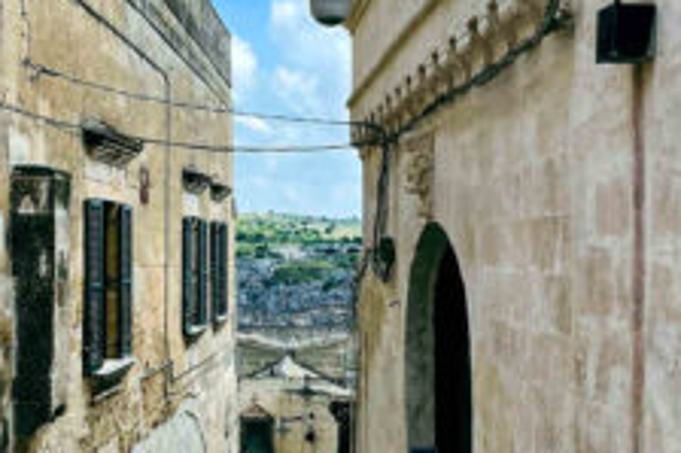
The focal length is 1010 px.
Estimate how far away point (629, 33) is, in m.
2.990
